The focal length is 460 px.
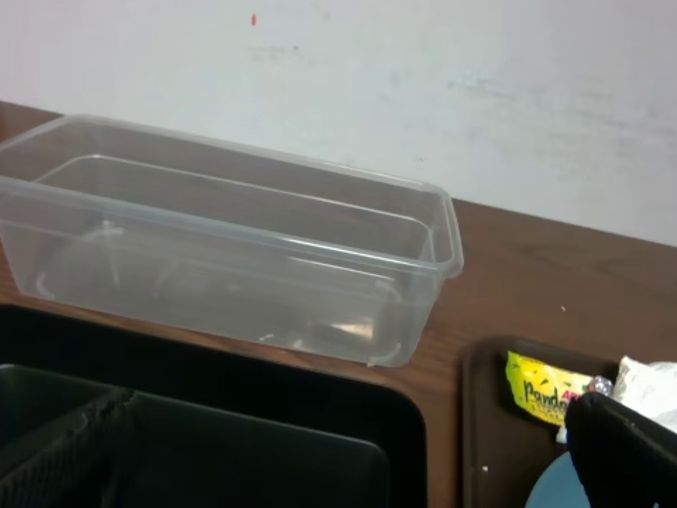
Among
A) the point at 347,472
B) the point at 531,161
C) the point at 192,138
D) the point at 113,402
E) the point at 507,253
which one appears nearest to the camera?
the point at 113,402

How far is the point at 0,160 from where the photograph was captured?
1.001 feet

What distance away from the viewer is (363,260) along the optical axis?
0.27 meters

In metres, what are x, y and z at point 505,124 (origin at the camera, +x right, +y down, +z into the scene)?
(0.205, -0.158, 0.553)

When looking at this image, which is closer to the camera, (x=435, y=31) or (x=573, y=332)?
(x=573, y=332)

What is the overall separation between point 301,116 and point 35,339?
40.5cm

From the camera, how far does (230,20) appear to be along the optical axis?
0.54 m

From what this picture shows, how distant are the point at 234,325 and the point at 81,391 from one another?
9.9cm

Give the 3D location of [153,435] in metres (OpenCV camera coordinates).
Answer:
(-0.103, 0.101, 0.258)

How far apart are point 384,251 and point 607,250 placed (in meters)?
0.33

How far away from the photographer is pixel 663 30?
0.48 metres

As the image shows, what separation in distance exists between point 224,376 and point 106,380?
0.07 m

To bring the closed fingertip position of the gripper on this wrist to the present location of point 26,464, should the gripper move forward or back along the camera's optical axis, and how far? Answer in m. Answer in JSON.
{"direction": "back", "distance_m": 0.027}

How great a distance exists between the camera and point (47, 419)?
258mm

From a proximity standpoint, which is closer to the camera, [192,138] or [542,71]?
[192,138]

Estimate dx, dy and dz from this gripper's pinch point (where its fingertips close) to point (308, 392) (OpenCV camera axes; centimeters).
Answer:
(-2.0, 4.7, 17.1)

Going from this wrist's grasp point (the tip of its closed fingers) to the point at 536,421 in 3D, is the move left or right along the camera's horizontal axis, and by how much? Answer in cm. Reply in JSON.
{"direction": "right", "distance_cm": 13.3}

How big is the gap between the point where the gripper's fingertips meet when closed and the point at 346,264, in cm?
18.4

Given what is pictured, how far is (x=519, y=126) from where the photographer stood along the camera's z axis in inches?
21.66

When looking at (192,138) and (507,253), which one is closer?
(192,138)

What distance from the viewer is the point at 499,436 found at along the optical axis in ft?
0.95

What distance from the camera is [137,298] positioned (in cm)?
32.4

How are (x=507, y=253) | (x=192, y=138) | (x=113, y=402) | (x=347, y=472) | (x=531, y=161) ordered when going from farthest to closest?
(x=531, y=161)
(x=507, y=253)
(x=192, y=138)
(x=347, y=472)
(x=113, y=402)

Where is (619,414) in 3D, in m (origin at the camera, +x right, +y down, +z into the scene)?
(0.049, 0.028, 0.077)

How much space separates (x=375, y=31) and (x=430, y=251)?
308 millimetres

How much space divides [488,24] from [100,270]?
0.46m

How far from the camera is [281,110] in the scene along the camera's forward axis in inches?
22.96
